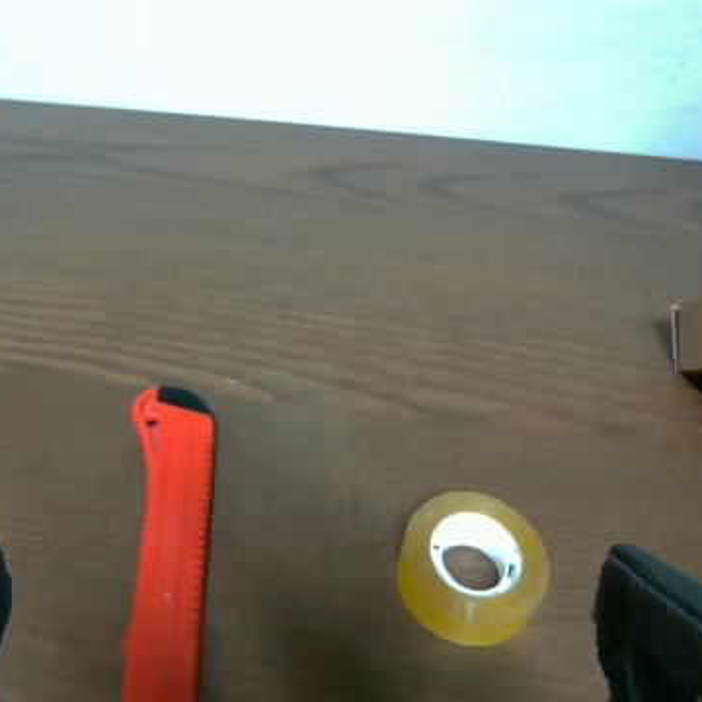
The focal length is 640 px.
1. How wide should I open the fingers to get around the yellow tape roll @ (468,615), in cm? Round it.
about 5cm
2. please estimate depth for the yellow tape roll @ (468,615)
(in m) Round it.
about 0.22m
